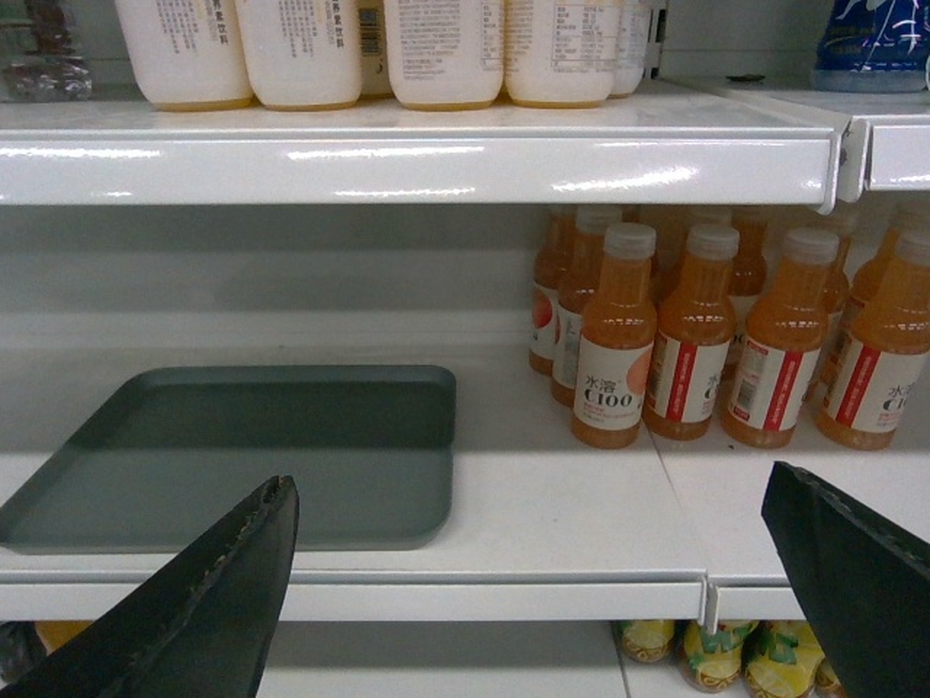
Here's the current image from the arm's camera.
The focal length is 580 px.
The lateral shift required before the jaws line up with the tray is 0.10 meters left.
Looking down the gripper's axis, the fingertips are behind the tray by 0.30 meters.
